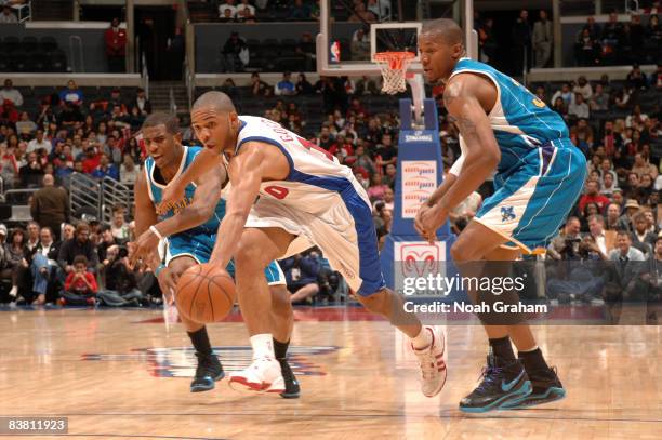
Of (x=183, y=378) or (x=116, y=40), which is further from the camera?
(x=116, y=40)

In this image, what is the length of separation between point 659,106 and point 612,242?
29.4 ft

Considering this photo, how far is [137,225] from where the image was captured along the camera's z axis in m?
6.14

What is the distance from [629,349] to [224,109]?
4510mm

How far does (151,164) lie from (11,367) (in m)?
2.20

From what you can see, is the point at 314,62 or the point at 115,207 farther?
the point at 314,62

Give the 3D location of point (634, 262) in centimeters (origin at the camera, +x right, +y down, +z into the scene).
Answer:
(345, 48, 1178)

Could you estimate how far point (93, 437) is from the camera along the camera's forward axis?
4430mm

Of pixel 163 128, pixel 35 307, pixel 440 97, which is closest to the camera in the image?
pixel 163 128

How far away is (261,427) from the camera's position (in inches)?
188

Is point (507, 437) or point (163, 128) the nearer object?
point (507, 437)

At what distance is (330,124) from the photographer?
19.8 metres

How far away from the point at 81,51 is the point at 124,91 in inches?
66.1

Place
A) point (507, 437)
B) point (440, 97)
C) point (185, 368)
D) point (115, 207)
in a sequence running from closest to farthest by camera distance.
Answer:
1. point (507, 437)
2. point (185, 368)
3. point (115, 207)
4. point (440, 97)

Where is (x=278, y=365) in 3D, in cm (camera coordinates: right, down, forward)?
(-26, 71, 507)

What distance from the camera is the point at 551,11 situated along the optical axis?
26344mm

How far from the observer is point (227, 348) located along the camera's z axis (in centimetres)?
866

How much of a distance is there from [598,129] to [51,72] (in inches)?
477

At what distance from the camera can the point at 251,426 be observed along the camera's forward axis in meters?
4.79

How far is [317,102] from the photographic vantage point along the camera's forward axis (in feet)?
71.8

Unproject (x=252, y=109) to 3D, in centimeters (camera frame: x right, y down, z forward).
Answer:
(-165, -231, 2175)

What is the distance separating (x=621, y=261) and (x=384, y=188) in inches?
184

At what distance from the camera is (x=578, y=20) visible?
24.2 metres
